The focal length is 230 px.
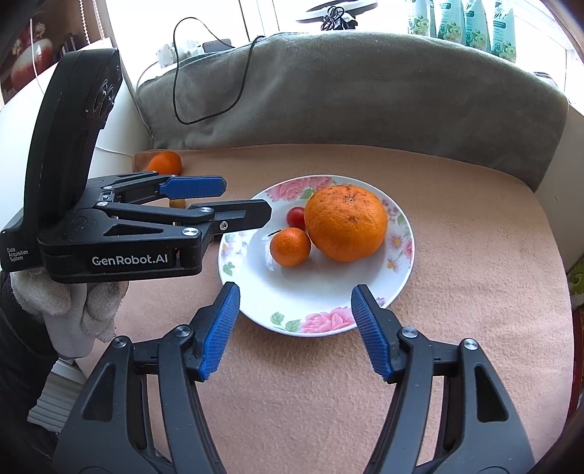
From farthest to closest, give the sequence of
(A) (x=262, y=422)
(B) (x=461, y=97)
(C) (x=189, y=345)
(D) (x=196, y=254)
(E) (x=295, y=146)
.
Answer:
(E) (x=295, y=146)
(B) (x=461, y=97)
(A) (x=262, y=422)
(D) (x=196, y=254)
(C) (x=189, y=345)

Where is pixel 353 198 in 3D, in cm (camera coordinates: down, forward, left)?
(-2.6, 17.8, -4.9)

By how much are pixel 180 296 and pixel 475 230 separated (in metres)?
0.336

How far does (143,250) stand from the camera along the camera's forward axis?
76 mm

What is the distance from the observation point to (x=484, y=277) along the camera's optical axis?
15.8 cm

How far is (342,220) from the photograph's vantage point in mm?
170

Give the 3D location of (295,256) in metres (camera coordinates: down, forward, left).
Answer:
(0.022, 0.194, -0.002)

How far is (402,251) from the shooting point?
0.575 feet

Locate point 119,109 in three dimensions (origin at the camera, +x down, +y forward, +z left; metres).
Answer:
(-0.288, 0.355, 0.412)

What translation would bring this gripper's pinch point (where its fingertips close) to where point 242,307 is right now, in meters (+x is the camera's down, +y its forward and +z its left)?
(0.023, 0.034, 0.040)

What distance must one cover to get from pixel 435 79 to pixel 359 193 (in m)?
0.195

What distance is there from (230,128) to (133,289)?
290 millimetres

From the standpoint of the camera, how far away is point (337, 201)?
0.584 ft

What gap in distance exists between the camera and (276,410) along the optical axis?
5.06 inches

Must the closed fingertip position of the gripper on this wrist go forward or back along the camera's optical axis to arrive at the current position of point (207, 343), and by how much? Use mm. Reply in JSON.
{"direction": "back", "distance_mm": 60}

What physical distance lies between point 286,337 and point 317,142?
0.897ft

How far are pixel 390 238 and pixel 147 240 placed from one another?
188 mm

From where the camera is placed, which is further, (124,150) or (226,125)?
(124,150)

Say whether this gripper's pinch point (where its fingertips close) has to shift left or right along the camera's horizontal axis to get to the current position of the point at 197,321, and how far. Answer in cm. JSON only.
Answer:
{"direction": "left", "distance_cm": 4.0}

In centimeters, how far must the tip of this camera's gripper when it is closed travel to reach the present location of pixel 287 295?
6.3

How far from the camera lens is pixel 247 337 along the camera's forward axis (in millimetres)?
173

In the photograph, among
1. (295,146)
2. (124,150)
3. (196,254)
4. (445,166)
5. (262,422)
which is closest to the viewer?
(196,254)

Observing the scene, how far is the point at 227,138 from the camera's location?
35.9cm

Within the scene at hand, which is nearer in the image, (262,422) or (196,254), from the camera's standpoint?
(196,254)

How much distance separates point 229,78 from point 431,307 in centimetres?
39.2

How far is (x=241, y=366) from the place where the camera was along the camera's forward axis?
15.6cm

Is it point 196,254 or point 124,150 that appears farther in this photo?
point 124,150
